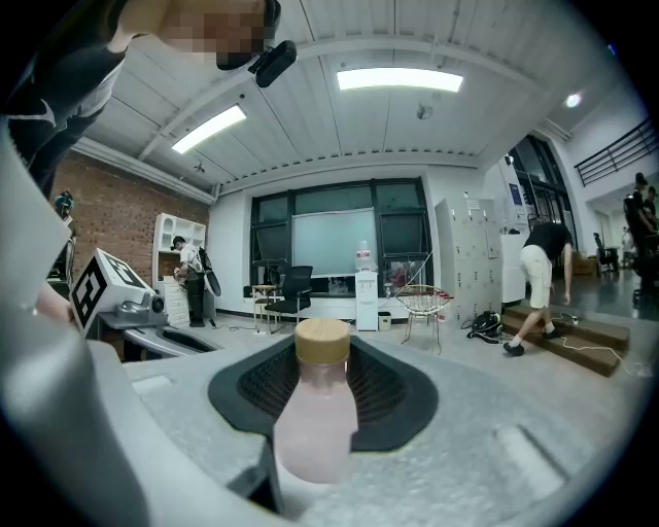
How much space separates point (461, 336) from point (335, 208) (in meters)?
2.869

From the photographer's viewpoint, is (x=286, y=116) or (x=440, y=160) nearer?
(x=286, y=116)

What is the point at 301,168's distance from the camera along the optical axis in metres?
2.643

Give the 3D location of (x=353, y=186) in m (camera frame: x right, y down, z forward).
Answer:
(0.515, -1.438, 2.869)

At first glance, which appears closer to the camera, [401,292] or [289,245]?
[401,292]

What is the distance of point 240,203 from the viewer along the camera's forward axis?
2995 mm

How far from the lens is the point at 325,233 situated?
2917 millimetres

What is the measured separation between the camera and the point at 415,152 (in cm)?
221.7

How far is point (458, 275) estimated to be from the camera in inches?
67.12

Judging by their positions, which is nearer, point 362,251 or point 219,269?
point 362,251

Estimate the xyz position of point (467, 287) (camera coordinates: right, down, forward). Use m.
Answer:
(1.881, 0.370, 1.655)

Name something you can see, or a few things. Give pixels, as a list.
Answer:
- small container [315, 422]

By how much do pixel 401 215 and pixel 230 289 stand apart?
12.017 ft

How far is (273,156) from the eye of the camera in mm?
2386

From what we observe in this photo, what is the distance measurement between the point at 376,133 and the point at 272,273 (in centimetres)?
309.2

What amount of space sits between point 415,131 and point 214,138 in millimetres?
3019

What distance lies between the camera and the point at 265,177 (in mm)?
2791

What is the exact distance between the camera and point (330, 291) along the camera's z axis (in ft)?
9.244
